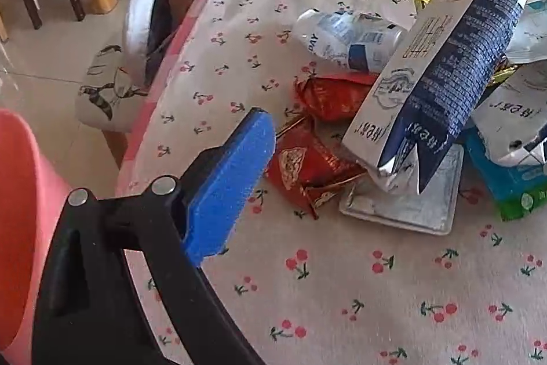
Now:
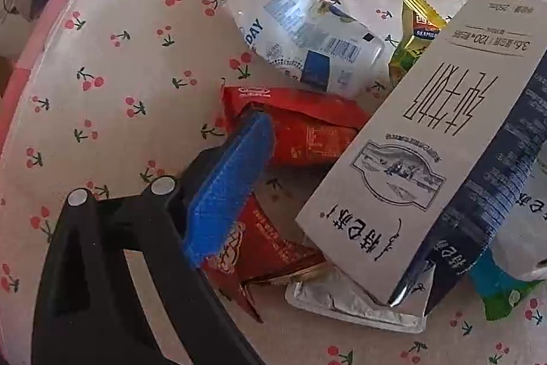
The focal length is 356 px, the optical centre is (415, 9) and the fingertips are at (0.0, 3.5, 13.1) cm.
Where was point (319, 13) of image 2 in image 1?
[358, 21]
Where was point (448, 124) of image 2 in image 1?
[423, 52]
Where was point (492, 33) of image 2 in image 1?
out of view
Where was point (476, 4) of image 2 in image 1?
out of view
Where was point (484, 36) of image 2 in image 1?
out of view
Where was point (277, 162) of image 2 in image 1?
[334, 118]
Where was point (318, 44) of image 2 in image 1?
[357, 39]
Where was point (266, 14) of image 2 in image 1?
[319, 29]
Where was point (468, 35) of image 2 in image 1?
out of view
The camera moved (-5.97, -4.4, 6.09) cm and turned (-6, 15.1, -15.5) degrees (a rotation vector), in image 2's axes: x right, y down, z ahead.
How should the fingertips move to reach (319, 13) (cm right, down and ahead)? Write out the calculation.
In image 1: (358, 21)
Lens distortion: small
Without the rotation = (358, 21) rotated by (6, -15.1, 15.5) degrees = (260, -47)
Shift in y = -47 − 13 = -60 px
Pixels from centre = -47 − 9 = -56 px
Depth = (focal length × move down − pixels from centre × move ahead) ÷ shift = (356 × (-4.4) − (-56) × 6.09) ÷ (-60) = (-1566.4 − (-341.04)) ÷ (-60) = -1225.36 ÷ (-60) = 20.4 cm
Right of the camera ≈ -5.7 cm
Down from the camera ≈ 0.2 cm
Offset = (right, down, depth) − fingertips = (-5.7, 0.2, 20.4) − (0.0, 3.5, 13.1) = (-5.7, -3.3, 7.3) cm
Between the fingers? no
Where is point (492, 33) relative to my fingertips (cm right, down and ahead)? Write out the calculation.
In image 1: out of view, so can't triangulate
Depth ≈ 13.7 cm
Right of the camera = (x − centre x) × depth ÷ focal length = (492 − 415) × 13.7 ÷ 356 = 3.0 cm
Down from the camera = (y − centre y) × depth ÷ focal length = (33 − 9) × 13.7 ÷ 356 = 0.9 cm
Offset = (right, down, depth) − fingertips = (3.0, 0.9, 13.7) − (0.0, 3.5, 13.1) = (3.0, -2.6, 0.6) cm
Between the fingers? no
